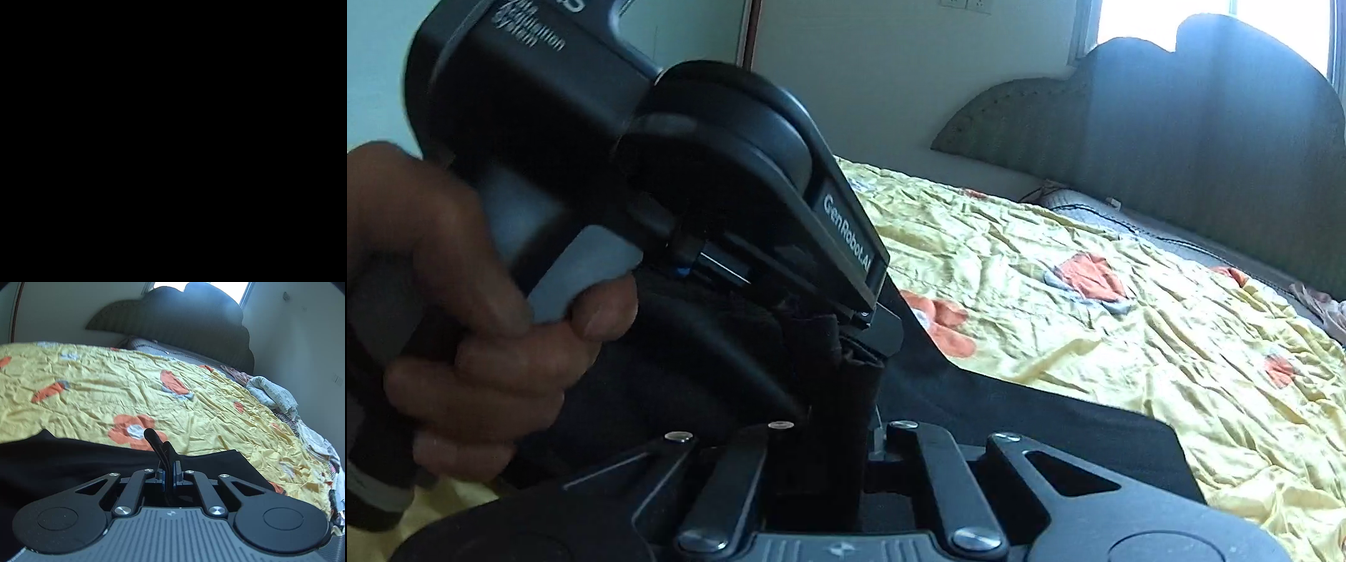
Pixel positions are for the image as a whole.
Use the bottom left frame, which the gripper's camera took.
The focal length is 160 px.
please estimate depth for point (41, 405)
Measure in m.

0.221m

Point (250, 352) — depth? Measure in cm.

176.4cm

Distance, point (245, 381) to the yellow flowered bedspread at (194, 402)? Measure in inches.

36.7in

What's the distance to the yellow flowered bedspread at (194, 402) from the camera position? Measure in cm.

43.6cm

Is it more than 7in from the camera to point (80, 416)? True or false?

true

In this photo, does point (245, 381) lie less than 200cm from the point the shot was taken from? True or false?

true

